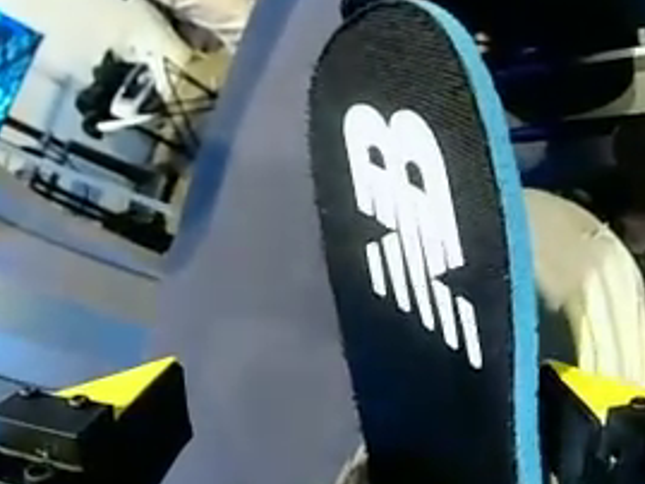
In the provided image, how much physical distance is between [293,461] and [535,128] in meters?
0.234

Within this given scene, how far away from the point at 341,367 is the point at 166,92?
2.166 metres

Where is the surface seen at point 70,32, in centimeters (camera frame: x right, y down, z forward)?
(-142.4, -111.2, 237.8)

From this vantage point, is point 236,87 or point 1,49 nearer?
point 236,87

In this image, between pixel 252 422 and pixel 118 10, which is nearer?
pixel 252 422

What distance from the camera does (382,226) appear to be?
0.114 m

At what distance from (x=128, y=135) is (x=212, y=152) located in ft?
7.973

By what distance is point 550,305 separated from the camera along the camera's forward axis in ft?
0.389

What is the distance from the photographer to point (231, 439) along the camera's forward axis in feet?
1.092

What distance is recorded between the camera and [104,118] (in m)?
2.142

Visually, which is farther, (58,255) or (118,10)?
(118,10)

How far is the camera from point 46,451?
72mm

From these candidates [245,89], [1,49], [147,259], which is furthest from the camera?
[1,49]

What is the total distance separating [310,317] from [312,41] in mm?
254

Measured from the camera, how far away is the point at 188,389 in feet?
1.287

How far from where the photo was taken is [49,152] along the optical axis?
2383 mm

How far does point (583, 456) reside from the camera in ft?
0.272

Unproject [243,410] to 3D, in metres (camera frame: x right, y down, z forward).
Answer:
(-0.055, 0.117, 0.334)

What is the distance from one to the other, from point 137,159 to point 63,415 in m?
2.824

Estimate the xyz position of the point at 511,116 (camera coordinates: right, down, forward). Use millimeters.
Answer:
(61, -40, 150)

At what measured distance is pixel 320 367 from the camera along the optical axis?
294mm

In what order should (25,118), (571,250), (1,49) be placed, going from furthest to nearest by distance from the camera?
(25,118) → (1,49) → (571,250)

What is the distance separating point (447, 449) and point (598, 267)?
2.45 inches
